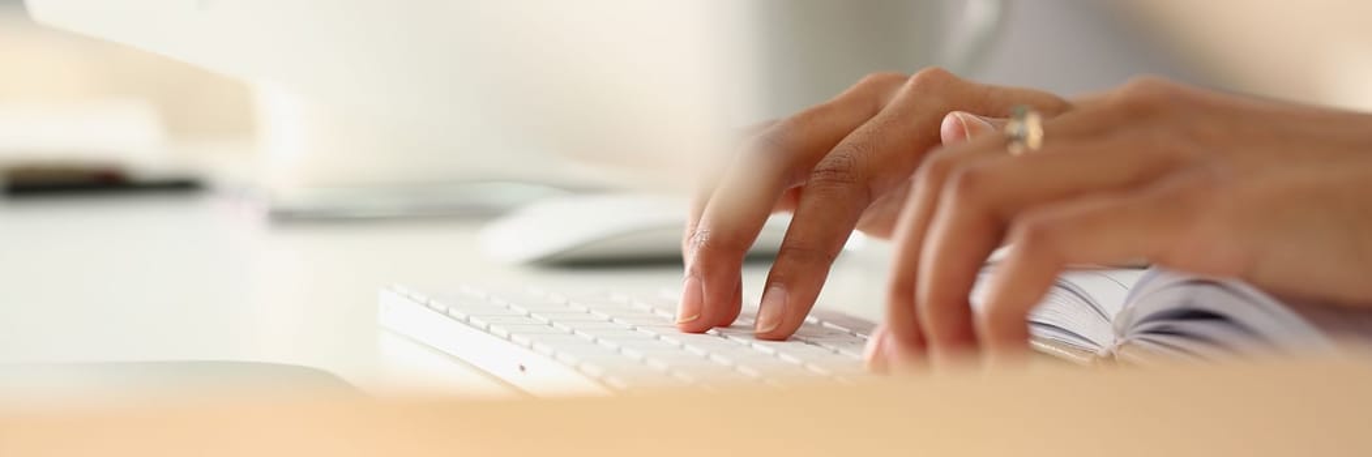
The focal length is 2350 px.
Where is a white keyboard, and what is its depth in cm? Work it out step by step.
Position in the image: (618, 341)
Edge pixels: (383, 324), (860, 361)
Apparent size = √((860 − 383)² + (361 − 324)²) = 478 px
Physical size ≈ 17.0 cm
Distance = focal length × physical size ÷ apparent size = 2350 × 17.0 ÷ 478 = 83.6 cm
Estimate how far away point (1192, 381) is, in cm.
54.8
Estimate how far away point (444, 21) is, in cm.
121.1
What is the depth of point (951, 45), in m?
1.164
